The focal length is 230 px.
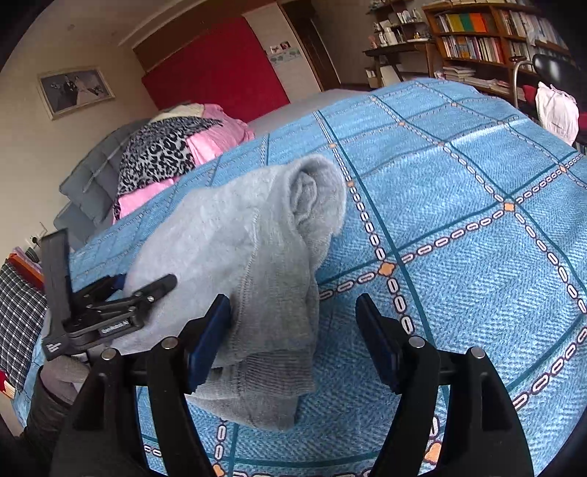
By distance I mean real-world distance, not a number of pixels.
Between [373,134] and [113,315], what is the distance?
0.40 meters

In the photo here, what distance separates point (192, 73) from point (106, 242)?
316.6 centimetres

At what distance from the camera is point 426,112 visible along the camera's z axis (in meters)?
0.29

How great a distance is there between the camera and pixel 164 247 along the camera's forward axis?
0.706 feet

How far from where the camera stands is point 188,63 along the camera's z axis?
2.27 meters

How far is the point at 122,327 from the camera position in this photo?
14.2 centimetres

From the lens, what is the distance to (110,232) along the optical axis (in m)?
0.57

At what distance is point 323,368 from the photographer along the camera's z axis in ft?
0.39

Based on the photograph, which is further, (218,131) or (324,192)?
(218,131)

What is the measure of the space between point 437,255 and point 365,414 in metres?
0.11

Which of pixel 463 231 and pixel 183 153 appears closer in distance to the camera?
pixel 463 231

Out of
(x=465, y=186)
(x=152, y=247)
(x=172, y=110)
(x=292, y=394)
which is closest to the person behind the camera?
(x=292, y=394)

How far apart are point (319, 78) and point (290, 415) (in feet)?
13.26

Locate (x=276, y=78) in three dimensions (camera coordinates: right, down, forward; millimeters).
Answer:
(-203, -2287, 2595)

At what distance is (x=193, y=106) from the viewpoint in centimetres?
166.7

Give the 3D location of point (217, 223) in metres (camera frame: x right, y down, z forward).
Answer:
(-0.063, -0.015, 0.186)

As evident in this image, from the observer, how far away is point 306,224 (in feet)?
0.50
